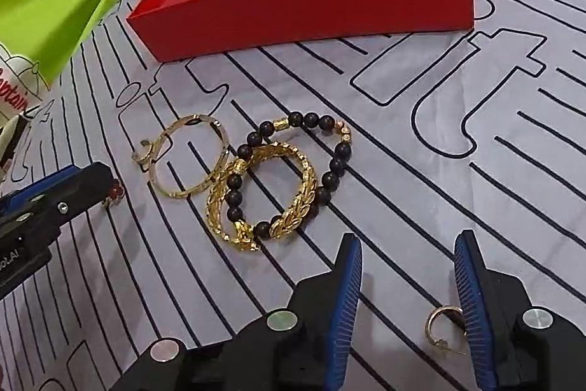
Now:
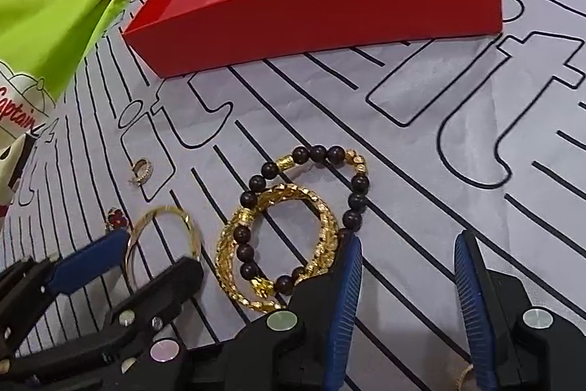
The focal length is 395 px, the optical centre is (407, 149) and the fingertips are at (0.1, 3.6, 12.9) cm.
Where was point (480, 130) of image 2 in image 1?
[449, 110]
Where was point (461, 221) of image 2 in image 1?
[432, 185]
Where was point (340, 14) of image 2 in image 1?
[328, 8]
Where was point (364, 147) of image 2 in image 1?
[347, 122]
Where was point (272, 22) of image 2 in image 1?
[266, 14]
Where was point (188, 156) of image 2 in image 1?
[185, 132]
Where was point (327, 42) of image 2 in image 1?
[316, 33]
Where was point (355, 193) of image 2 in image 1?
[336, 159]
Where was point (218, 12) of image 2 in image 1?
[215, 3]
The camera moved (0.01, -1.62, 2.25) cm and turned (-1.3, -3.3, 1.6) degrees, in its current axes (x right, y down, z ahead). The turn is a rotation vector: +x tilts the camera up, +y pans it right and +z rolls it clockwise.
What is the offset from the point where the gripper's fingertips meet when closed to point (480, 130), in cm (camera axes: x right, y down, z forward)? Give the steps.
Match in image 1: (449, 110)
Lens distortion: small
Without the rotation = (449, 110) rotated by (1.3, 3.3, -1.6) degrees = (471, 99)
Disparity in y = 99 − 130 = -31 px
Pixels from centre = 99 − 149 = -50 px
Depth = (focal length × move down − pixels from centre × move ahead) ÷ disparity = (395 × (-1.62) − (-50) × 2.25) ÷ (-31) = (-639.9 − (-112.5)) ÷ (-31) = -527.4 ÷ (-31) = 17.0 cm
Right of the camera = (x − centre x) × depth ÷ focal length = (480 − 407) × 17.0 ÷ 395 = 3.1 cm
Down from the camera = (y − centre y) × depth ÷ focal length = (130 − 149) × 17.0 ÷ 395 = -0.8 cm
Offset = (right, down, depth) − fingertips = (3.1, -0.8, 17.0) − (0.1, 3.6, 12.9) = (3.0, -4.4, 4.1) cm
Between the fingers? no
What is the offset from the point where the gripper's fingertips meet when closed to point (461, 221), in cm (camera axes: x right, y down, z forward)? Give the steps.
Match in image 1: (432, 185)
Lens distortion: small
Without the rotation = (432, 185) rotated by (1.3, 3.3, -1.6) degrees = (456, 175)
Disparity in y = 175 − 221 = -46 px
Pixels from centre = 175 − 149 = 26 px
Depth = (focal length × move down − pixels from centre × move ahead) ÷ disparity = (395 × (-1.62) − 26 × 2.25) ÷ (-46) = (-639.9 − 58.5) ÷ (-46) = -698.4 ÷ (-46) = 15.2 cm
Right of the camera = (x − centre x) × depth ÷ focal length = (461 − 407) × 15.2 ÷ 395 = 2.1 cm
Down from the camera = (y − centre y) × depth ÷ focal length = (221 − 149) × 15.2 ÷ 395 = 2.8 cm
Offset = (right, down, depth) − fingertips = (2.1, 2.8, 15.2) − (0.1, 3.6, 12.9) = (2.0, -0.8, 2.3) cm
Between the fingers? no
